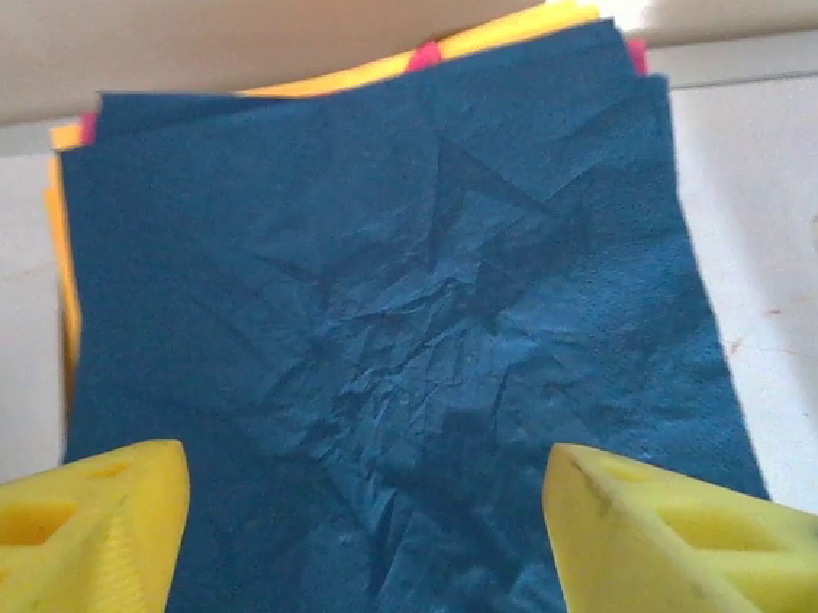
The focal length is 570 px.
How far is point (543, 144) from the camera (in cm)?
18.1
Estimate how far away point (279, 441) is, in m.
0.174
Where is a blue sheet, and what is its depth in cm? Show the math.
Position in the image: (380, 292)
Opposite edges: (74, 413), (704, 294)
Apparent size = √((704 - 74)² + (413 - 294)²) = 641 px
Physical size ≈ 20.3 cm
Distance from the camera = focal length · physical size / apparent size = 570 · 20.3 / 641 = 18.1 cm
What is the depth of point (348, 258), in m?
0.184
